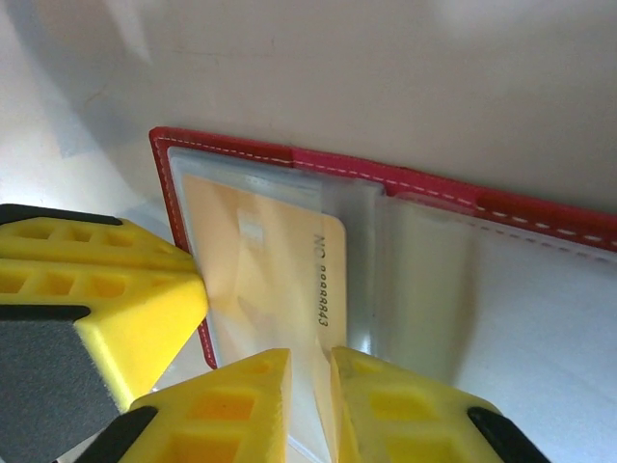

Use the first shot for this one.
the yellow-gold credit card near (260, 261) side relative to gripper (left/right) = left
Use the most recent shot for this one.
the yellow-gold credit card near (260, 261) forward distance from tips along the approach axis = 0.6 inches
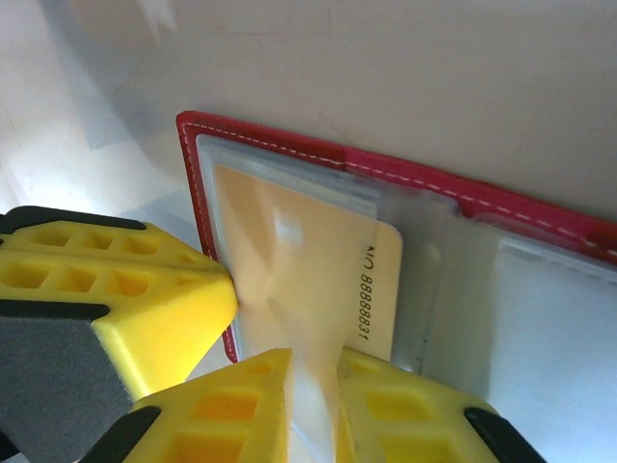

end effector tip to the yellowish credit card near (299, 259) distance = 1.1 inches
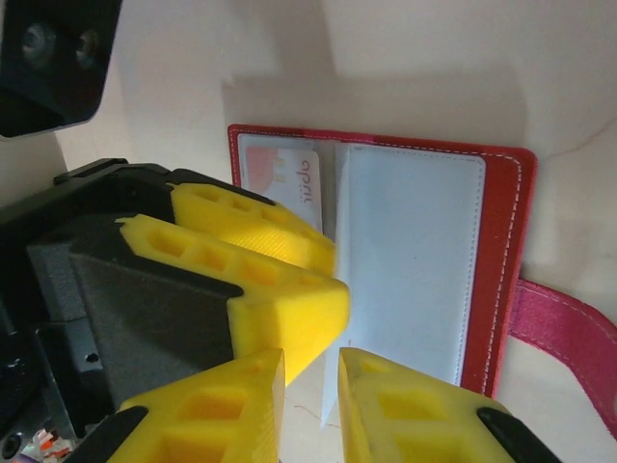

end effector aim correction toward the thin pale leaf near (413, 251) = 1.4 inches right and 0.2 inches up
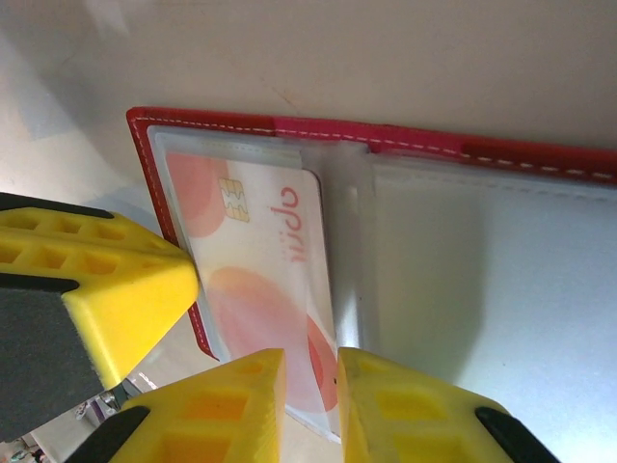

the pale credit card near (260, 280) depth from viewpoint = 4.2 inches
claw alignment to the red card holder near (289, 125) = 0.2 inches left and 2.2 inches up
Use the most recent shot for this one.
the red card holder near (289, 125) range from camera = 3.3 inches
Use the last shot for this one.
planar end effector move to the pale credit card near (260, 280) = 0.6 inches left and 0.5 inches up
